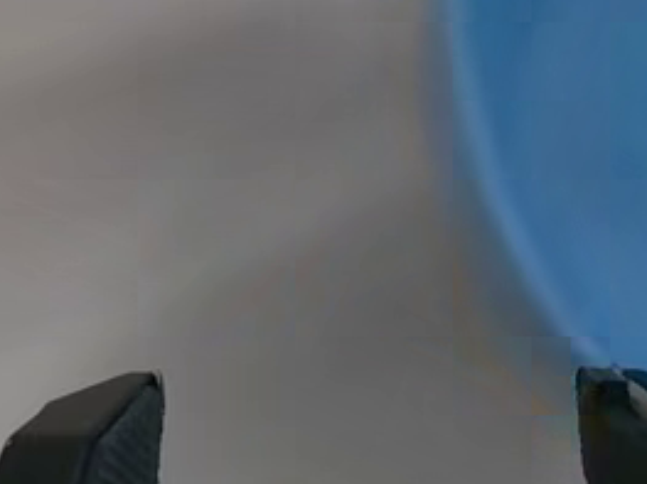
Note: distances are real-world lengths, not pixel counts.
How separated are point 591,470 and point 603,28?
78 mm

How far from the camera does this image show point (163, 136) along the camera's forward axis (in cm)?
15.4

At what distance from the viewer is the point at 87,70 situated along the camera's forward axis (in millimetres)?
154

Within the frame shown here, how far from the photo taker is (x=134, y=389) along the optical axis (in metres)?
0.092

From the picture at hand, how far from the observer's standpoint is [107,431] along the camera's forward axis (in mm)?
80

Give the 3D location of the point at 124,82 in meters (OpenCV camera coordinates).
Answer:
(-0.032, -0.025, 0.155)

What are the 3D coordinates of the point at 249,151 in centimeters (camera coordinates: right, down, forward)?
(-1.2, -1.4, 15.6)

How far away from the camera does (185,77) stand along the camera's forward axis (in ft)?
0.516

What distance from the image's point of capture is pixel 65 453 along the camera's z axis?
0.075 m

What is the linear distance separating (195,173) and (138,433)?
0.232 ft

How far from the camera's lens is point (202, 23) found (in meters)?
0.160

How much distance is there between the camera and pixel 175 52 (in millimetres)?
158

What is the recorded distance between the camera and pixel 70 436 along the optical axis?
0.077m

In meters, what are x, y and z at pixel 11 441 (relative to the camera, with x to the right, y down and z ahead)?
(-0.025, 0.016, 0.076)
